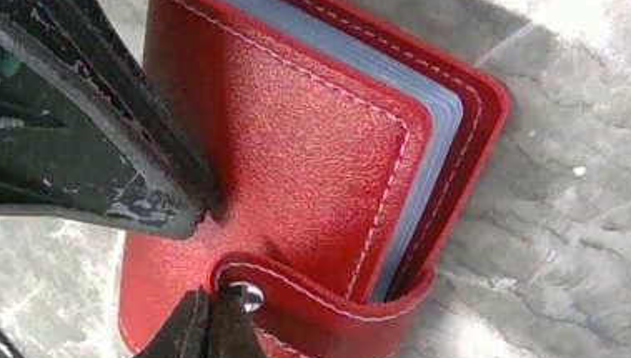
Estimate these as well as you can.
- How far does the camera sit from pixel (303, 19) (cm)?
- Close to 13.9 centimeters.
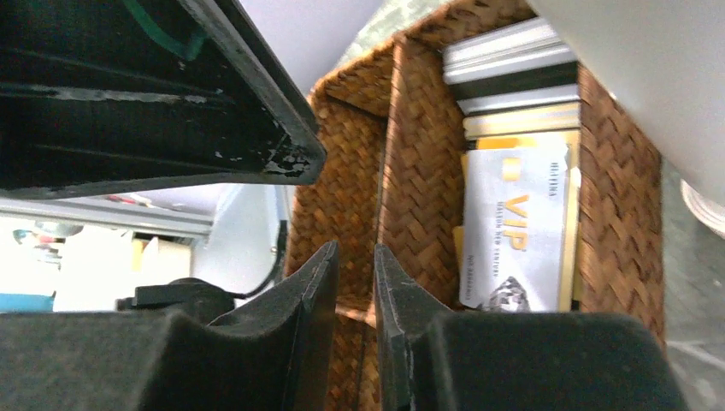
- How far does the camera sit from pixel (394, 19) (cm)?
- Close to 33.8 centimeters.
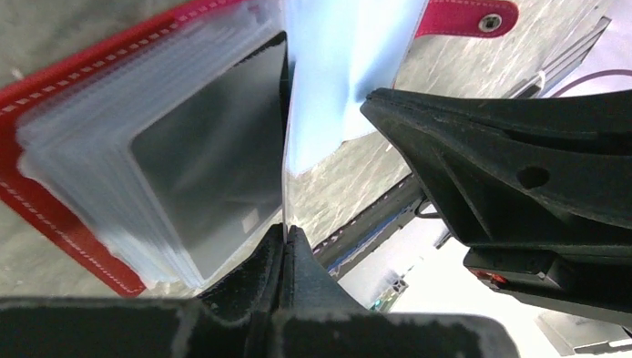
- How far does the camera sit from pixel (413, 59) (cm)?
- Close to 21.5 centimeters.
